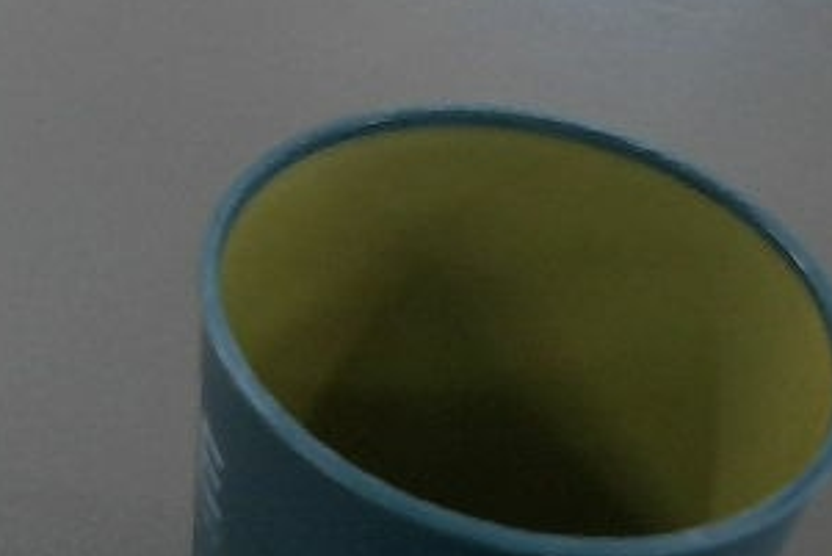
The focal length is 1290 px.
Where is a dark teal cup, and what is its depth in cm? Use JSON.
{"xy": [532, 388], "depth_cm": 20.7}
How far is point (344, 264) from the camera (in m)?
0.19
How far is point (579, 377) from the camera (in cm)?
20.2
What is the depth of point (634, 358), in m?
0.19
